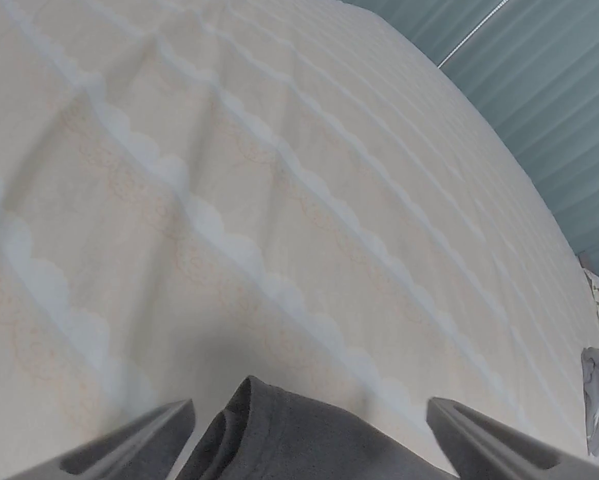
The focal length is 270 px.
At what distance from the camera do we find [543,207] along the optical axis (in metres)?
0.771

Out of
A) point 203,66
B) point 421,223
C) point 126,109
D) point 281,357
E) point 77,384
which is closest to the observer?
point 77,384

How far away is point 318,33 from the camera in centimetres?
36.2

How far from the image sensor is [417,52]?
2.632 feet

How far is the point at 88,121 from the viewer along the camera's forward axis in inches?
4.81

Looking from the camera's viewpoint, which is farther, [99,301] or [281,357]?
[281,357]

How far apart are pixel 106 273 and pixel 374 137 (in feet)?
0.820

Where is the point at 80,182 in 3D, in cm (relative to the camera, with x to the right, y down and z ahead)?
(-10.4, -3.0, 10.7)

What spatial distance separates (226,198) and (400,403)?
0.498ft

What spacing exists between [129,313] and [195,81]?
16.6cm

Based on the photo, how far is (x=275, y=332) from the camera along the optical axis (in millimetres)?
119

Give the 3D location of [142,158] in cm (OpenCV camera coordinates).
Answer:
(-8.2, -4.5, 12.9)

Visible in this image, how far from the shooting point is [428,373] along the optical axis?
0.493 feet

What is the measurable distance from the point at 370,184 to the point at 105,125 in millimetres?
187

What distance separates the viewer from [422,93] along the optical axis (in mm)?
471

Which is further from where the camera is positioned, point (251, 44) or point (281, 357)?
point (251, 44)

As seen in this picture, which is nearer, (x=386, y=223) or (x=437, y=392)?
(x=437, y=392)

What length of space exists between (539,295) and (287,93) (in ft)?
1.492

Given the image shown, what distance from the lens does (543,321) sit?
0.299m

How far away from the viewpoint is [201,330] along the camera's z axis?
0.342 ft

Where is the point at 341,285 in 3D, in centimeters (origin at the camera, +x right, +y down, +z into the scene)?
(2.4, 2.6, 15.1)

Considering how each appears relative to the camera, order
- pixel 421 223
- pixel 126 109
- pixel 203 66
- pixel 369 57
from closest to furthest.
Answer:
pixel 126 109, pixel 203 66, pixel 421 223, pixel 369 57

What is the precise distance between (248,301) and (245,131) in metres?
0.114
